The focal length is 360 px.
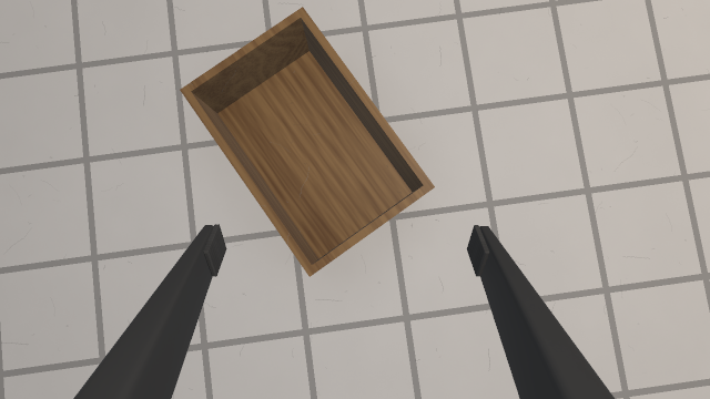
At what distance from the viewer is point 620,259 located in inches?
8.22

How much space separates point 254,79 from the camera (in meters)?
0.205

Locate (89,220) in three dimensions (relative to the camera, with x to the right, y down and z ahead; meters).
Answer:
(-0.155, 0.012, 0.211)

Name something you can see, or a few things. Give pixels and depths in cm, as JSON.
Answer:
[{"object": "tray", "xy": [306, 141], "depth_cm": 21.1}]

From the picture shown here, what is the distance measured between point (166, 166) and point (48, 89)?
0.087 m

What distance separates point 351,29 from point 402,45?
3.3 cm

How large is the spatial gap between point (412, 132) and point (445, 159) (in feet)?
0.083

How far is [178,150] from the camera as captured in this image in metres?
0.214

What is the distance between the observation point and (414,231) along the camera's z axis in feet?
0.689

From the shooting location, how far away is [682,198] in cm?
21.2

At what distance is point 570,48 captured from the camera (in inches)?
8.61

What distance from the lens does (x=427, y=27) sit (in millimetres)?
220

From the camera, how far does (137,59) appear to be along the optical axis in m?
0.218

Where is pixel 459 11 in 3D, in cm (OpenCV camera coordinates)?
(6.4, -11.5, 22.0)

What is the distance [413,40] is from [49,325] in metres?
0.269
